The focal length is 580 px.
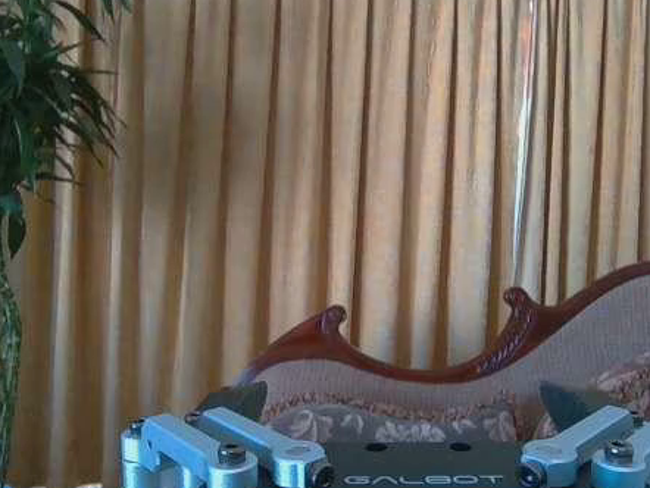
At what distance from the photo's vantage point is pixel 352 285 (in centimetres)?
228.6

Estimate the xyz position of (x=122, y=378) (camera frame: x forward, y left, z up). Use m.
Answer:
(2.289, 0.775, -0.520)

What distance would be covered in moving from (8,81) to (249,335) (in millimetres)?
1196

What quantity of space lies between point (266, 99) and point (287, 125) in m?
0.129

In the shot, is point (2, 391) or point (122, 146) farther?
point (122, 146)

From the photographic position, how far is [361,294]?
229.0cm

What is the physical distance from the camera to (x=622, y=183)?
7.512 ft

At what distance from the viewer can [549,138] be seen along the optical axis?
7.455 ft

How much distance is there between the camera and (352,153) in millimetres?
2285

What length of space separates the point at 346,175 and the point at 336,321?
732 millimetres

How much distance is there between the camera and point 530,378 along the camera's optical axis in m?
1.678

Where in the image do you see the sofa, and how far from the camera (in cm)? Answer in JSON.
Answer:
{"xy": [638, 369], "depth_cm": 149.1}

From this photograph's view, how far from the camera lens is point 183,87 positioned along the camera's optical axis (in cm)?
230.2

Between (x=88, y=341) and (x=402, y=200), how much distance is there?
4.370ft

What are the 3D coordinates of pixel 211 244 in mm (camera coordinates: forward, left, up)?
(2320, 442, -4)

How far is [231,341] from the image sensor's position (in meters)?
2.324
